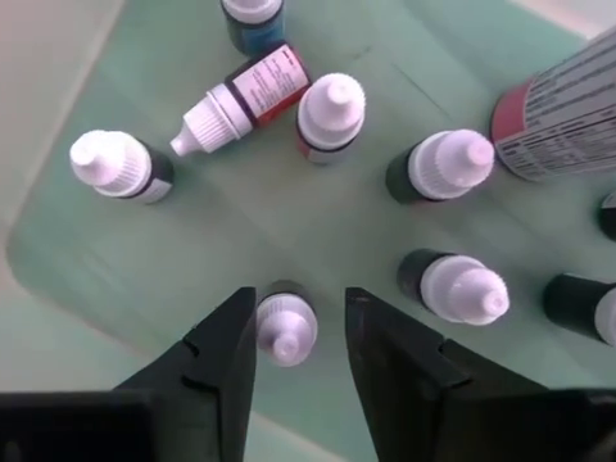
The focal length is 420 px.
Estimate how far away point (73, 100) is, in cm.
15.0
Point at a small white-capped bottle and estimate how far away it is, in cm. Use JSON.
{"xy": [127, 172], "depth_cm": 11.2}
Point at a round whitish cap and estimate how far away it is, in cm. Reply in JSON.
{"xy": [288, 321], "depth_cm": 11.0}
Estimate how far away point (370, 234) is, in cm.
14.6
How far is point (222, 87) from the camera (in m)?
0.131
